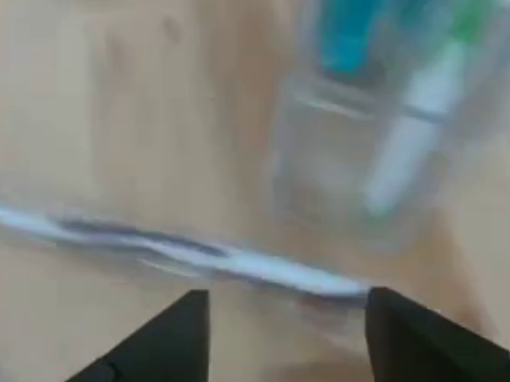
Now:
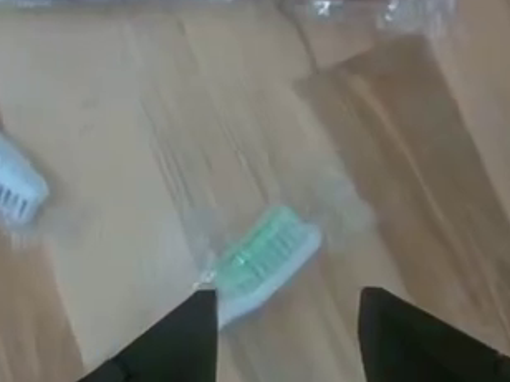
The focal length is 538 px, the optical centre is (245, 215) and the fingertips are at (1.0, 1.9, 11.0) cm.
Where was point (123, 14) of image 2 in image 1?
[120, 274]
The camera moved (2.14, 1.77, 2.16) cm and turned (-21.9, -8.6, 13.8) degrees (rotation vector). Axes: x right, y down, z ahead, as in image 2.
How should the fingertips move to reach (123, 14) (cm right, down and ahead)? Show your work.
Same point in image 1: (120, 274)
Lens distortion: small
With the camera's turn undone = (120, 274) rotated by (21.9, 8.6, -13.8) degrees = (194, 86)
Parallax in y = 86 - 14 = 72 px
Pixels from centre = 86 - 215 = -129 px
Depth = (focal length · move down - pixels from centre · move ahead) / parallax = (538 · 1.77 - (-129) · 2.16) / 72 = (952.26 - (-278.64)) / 72 = 1230.9 / 72 = 17.1 cm
Right of the camera = (x - centre x) · depth / focal length = (123 - 245) · 17.1 / 538 = -3.9 cm
Down from the camera = (y - centre y) · depth / focal length = (14 - 215) · 17.1 / 538 = -6.4 cm
Offset = (right, down, depth) - fingertips = (-3.9, -6.4, 17.1) - (1.0, 1.9, 11.0) = (-4.9, -8.3, 6.1) cm
Between the fingers? no
